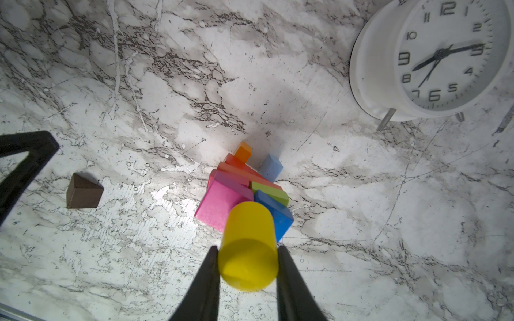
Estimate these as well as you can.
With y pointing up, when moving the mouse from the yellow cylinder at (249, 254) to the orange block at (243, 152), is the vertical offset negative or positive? positive
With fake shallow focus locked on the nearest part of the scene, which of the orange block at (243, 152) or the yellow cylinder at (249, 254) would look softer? the orange block
